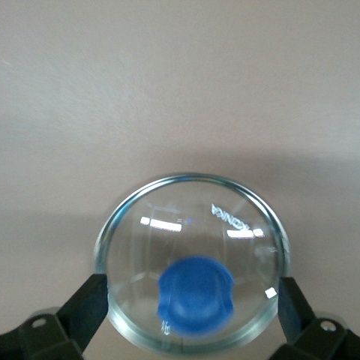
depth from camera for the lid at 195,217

25.8 cm.

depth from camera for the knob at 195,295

20.7 cm.

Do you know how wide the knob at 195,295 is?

5.4 cm.

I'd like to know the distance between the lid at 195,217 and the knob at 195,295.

7.1 cm.

